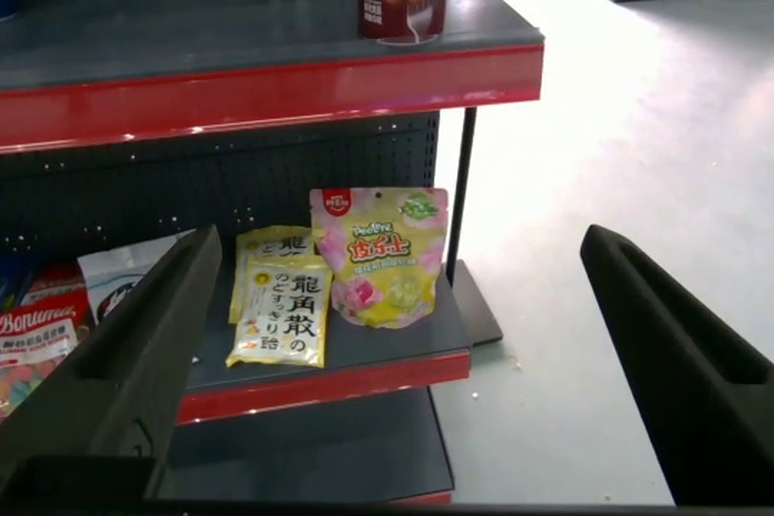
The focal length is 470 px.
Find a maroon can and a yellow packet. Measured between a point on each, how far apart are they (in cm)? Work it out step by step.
Maroon can: at (400, 22), depth ~ 33.1 cm
Yellow packet: at (285, 281), depth ~ 72.8 cm
Gap in the image plane ~ 24.9 cm
Depth gap = 72.8 - 33.1 = 39.7 cm
Distance = sqrt(gap in the image plane**2 + depth gap**2) = sqrt(24.9**2 + 39.7**2) = 46.9 cm
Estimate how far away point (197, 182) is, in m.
0.739
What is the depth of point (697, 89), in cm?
207.0
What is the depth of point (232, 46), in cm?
34.7
